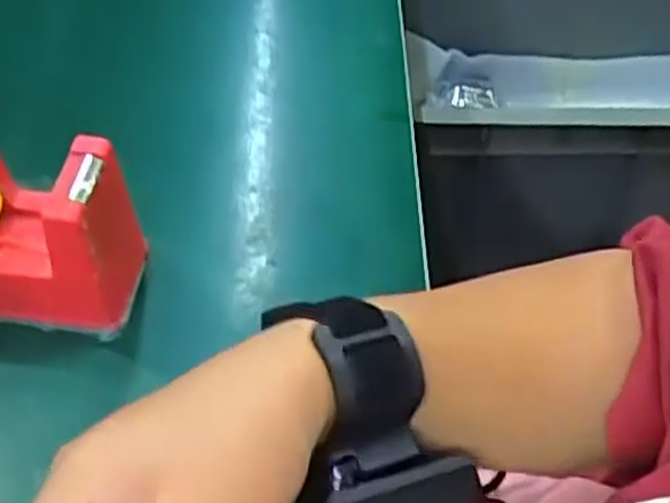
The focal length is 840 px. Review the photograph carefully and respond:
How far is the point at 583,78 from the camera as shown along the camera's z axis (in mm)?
1041

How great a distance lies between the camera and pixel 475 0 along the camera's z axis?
0.916m

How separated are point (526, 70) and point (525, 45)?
0.136ft

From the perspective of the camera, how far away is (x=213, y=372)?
259 mm

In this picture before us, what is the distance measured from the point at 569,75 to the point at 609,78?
0.058 m

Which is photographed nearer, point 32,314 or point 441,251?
point 32,314

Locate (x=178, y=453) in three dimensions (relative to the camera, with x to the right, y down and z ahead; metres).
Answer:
(-0.044, 0.057, 0.238)

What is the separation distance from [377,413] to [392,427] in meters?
0.011

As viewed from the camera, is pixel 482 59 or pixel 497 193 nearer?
pixel 497 193

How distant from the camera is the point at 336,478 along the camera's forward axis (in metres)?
0.266

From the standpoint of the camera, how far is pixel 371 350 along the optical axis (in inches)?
10.56

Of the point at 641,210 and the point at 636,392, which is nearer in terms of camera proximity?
the point at 636,392

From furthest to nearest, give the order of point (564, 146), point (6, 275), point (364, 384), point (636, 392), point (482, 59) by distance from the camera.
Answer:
point (482, 59), point (564, 146), point (6, 275), point (636, 392), point (364, 384)

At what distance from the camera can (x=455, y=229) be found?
708 millimetres

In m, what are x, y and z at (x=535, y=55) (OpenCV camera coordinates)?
(0.233, -0.226, 0.989)

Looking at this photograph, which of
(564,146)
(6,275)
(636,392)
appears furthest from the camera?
(564,146)

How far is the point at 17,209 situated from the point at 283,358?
0.186m

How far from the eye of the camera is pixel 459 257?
0.728 metres

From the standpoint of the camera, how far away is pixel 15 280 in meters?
0.368

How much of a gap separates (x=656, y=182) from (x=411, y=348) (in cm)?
44.2

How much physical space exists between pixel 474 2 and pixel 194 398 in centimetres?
76.0

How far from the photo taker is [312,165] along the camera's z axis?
703 millimetres

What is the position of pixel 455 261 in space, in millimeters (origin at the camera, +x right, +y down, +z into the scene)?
(105, 9, 734)
